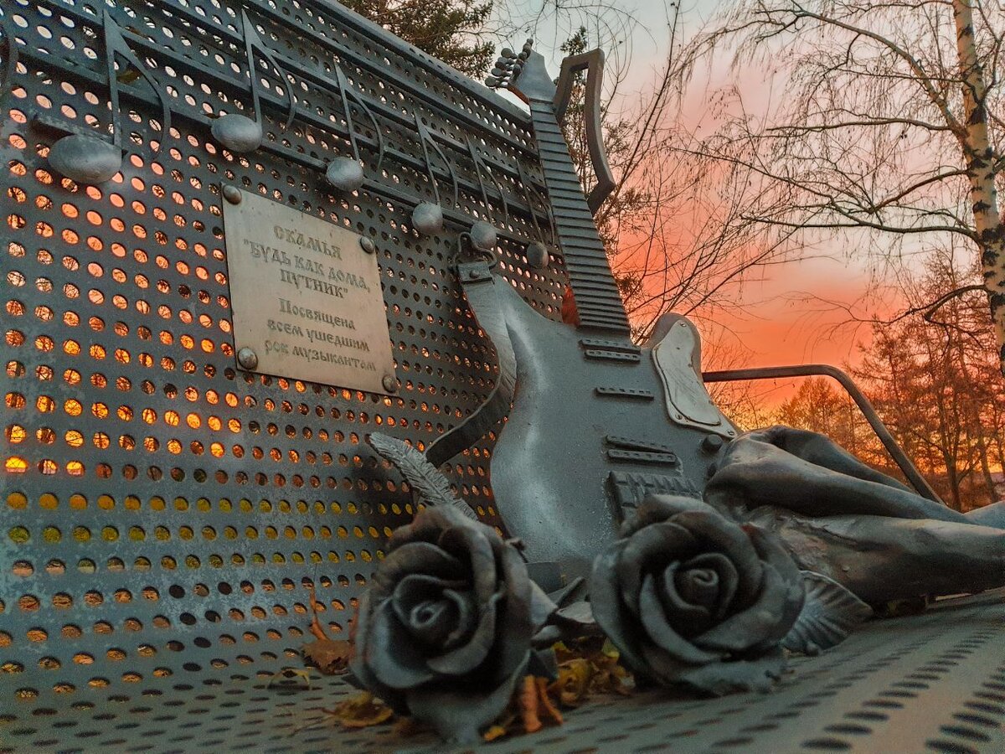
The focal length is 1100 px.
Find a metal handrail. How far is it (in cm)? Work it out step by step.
Location: (854, 396)
Edges: (703, 372), (943, 501)
Size in pixels = sqrt((943 - 703)^2 + (501 - 372)^2) = 272 px
Physical size: about 46.2 cm
Depth = focal length * physical size / size in pixels = 1100 * 46.2 / 272 = 186.8 cm
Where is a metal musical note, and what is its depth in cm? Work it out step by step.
Location: (97, 149)
Edges: (81, 181), (131, 50)
Size in pixels = sqrt((131 - 81)^2 + (181 - 50)^2) = 140 px
Physical size: about 15.9 cm
Depth = focal length * physical size / size in pixels = 1100 * 15.9 / 140 = 124.9 cm
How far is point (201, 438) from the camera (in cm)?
128.1
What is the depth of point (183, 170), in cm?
138.6
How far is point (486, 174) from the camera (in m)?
1.887
